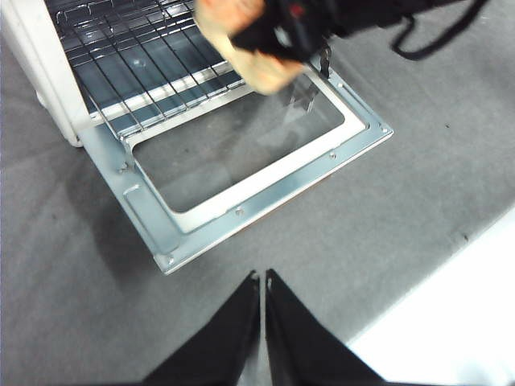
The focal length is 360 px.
| sideways and up-down fingertip shift to the bread (inches; count right and down as positive) | (-1.3, -3.9) |
| lateral gap from the jaws to the oven (inches; count right as positive) | -2.8 |
| the bread distance from viewpoint (inches) | 11.0 |
| jaw tips to the oven forward along the tool axis (inches) | 11.0 |
